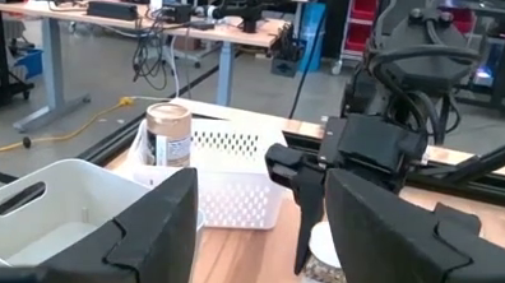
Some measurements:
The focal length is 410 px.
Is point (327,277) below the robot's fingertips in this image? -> Yes
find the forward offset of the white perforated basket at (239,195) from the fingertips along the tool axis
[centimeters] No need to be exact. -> Approximately 33cm
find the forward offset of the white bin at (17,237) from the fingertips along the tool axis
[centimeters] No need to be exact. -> Approximately 26cm
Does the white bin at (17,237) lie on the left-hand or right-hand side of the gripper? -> Left
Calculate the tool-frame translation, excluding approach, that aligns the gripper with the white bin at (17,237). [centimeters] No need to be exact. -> Left: 23cm, then down: 21cm
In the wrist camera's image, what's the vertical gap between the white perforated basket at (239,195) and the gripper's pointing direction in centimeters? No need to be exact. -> Down: 19cm
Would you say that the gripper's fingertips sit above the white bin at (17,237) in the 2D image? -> Yes
